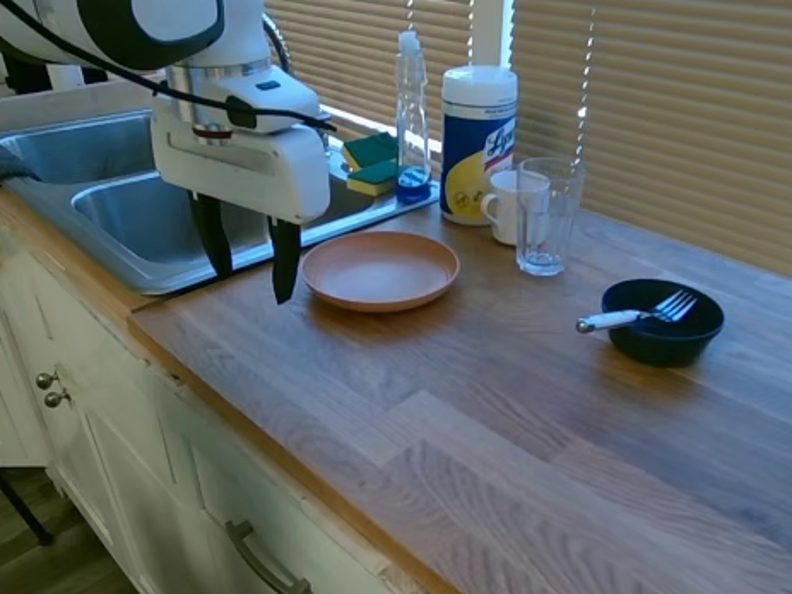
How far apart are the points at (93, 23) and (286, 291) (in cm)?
27.9
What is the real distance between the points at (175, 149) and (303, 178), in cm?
15.9
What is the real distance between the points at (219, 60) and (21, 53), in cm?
14.3
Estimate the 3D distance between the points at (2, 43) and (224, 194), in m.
0.193
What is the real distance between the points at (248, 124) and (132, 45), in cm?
10.3
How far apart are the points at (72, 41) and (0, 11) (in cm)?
6.6
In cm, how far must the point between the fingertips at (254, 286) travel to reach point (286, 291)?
5.0
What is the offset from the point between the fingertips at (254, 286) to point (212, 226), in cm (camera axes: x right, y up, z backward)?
-3.6, 5.8, 1.4
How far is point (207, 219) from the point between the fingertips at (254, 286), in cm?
7.7
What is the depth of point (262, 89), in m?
0.532
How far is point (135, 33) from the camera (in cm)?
43.4
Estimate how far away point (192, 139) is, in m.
0.602
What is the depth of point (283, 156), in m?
0.529
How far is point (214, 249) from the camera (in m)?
0.666
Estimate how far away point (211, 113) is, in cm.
53.5
